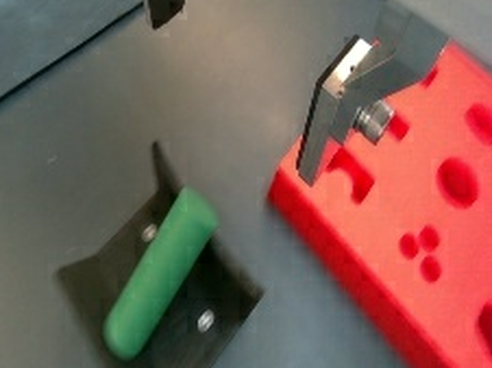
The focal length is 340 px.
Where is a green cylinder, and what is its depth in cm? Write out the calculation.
Location: (190, 223)
Endpoints: (139, 264), (177, 286)
Size in pixels = √((177 − 139)² + (286 − 264)²) = 44 px
Actual size ≈ 3.0 cm
Distance from the camera = focal length × actual size ÷ size in pixels = 340 × 3.0 ÷ 44 = 23.2 cm
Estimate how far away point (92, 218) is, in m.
0.32
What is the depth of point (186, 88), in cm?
38.3
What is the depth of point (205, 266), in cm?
29.3
